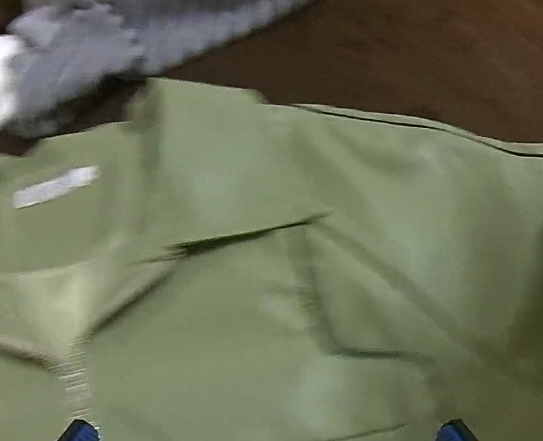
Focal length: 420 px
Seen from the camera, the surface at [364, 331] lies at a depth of 0.203 m.
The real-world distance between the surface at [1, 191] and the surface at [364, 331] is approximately 0.279 m.
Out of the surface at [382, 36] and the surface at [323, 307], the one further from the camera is the surface at [382, 36].
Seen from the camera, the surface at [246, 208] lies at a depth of 0.238 m.
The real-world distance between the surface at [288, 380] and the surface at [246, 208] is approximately 0.099 m.
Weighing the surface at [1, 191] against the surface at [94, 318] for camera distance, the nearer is the surface at [94, 318].
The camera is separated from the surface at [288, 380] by 0.193 m.
